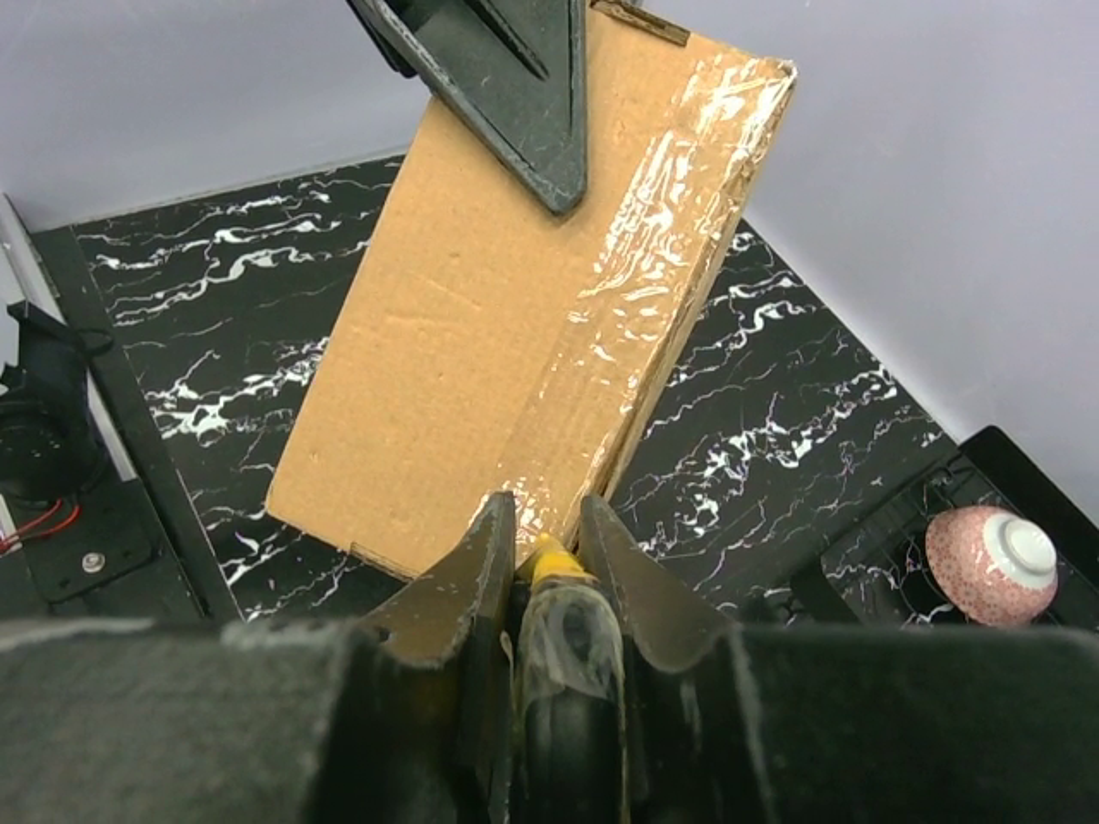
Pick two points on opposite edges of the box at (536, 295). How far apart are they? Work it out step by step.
Real size: about 9.7 cm
Opposite edges: (377, 230), (677, 353)
Apparent size = sqrt((677 - 377)^2 + (353 - 230)^2) = 324 px
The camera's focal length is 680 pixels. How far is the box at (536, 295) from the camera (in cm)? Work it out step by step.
Distance = focal length * real size / apparent size = 680 * 9.7 / 324 = 20.4 cm
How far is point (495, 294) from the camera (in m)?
0.199
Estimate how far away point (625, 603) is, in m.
0.085
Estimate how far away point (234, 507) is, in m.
0.523
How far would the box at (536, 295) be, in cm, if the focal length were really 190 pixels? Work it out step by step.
Distance = focal length * real size / apparent size = 190 * 9.7 / 324 = 5.7 cm
